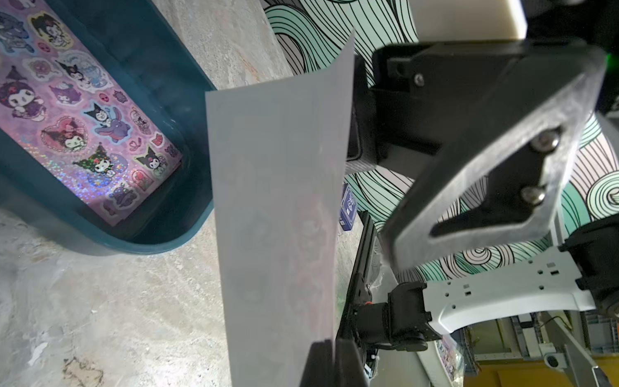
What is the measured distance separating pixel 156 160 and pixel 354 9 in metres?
0.491

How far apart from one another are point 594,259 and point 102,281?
510 mm

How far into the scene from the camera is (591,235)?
326 mm

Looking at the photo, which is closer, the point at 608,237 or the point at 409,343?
the point at 608,237

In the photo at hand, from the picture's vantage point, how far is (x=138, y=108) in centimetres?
27.0

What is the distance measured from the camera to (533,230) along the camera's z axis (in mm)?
114

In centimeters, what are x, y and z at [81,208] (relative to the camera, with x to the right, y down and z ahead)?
(-16.1, 1.0, 21.2)

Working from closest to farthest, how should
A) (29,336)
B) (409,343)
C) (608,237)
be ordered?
(29,336) < (608,237) < (409,343)

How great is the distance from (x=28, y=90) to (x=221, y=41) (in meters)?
0.255

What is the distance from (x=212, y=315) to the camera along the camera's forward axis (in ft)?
0.912

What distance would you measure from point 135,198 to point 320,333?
0.211m

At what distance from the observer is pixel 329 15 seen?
1.900ft

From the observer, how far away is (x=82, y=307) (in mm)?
200

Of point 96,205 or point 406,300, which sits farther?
point 406,300

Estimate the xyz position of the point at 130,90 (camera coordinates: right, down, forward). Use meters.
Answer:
(-0.162, -0.088, 0.269)

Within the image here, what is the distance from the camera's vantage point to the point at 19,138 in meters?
0.199

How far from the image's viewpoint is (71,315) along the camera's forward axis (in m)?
0.194

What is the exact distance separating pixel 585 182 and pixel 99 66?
82.6 cm

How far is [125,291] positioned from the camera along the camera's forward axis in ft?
0.732

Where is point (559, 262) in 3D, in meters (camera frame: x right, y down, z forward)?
(0.331, 0.085, 0.339)

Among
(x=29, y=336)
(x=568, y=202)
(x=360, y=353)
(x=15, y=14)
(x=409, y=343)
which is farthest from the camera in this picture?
(x=568, y=202)

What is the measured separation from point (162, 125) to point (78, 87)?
0.066 m
